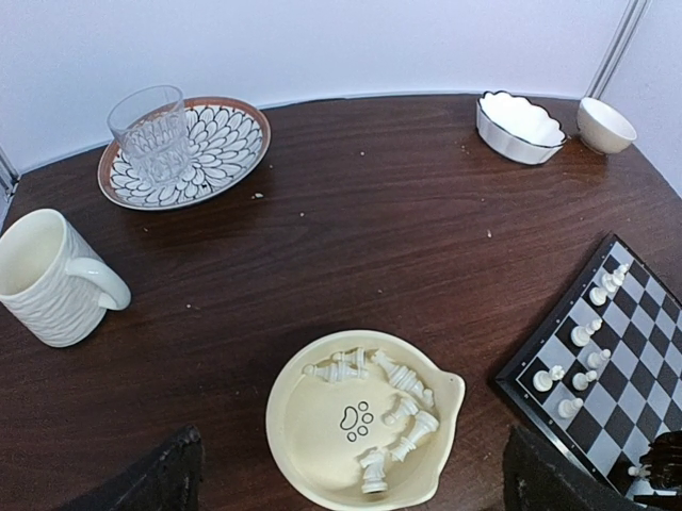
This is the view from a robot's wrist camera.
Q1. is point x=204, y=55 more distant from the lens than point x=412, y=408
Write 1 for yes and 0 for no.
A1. 1

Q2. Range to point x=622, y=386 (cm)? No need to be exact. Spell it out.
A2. twenty-six centimetres

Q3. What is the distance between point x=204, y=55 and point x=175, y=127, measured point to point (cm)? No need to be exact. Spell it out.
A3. sixteen centimetres

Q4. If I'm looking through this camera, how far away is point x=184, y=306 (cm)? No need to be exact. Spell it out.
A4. twenty-nine centimetres

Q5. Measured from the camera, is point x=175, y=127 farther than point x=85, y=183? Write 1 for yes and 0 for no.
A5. 0

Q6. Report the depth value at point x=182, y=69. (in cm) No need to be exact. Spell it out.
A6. forty centimetres

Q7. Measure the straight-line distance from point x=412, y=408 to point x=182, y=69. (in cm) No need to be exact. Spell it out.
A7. forty-eight centimetres

